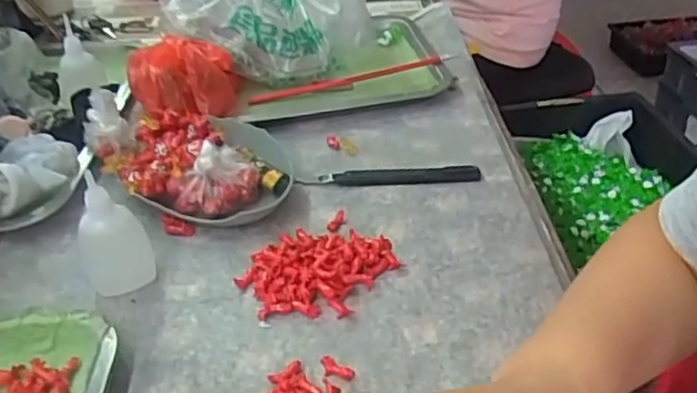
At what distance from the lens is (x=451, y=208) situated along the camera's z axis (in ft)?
1.728

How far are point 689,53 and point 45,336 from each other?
1.896 meters

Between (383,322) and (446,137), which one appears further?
(446,137)

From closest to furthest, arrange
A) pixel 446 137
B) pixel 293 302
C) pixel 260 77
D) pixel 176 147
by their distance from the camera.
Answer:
pixel 293 302, pixel 176 147, pixel 446 137, pixel 260 77

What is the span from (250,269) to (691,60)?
1743 millimetres

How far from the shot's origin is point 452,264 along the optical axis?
47.8cm

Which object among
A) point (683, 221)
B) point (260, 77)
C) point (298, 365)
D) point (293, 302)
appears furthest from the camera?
point (260, 77)

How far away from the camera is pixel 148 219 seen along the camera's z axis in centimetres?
54.4

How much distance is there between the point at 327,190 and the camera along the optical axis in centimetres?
56.1

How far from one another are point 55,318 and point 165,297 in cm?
7.1

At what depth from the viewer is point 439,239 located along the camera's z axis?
0.499m

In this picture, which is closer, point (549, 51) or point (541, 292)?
point (541, 292)

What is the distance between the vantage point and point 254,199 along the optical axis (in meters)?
0.541

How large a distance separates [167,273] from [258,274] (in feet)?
0.231

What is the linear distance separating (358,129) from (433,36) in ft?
0.721

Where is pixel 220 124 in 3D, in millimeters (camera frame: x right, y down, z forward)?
(-114, -64, 597)

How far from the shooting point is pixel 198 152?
0.535 meters

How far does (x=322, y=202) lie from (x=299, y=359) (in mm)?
162

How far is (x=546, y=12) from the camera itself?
1162mm

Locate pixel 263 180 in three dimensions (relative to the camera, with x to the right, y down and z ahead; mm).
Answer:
(-69, -13, 540)

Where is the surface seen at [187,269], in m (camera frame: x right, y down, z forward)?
(-0.120, 0.054, 0.495)

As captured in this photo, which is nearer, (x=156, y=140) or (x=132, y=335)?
(x=132, y=335)

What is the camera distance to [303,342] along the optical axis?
1.417 ft
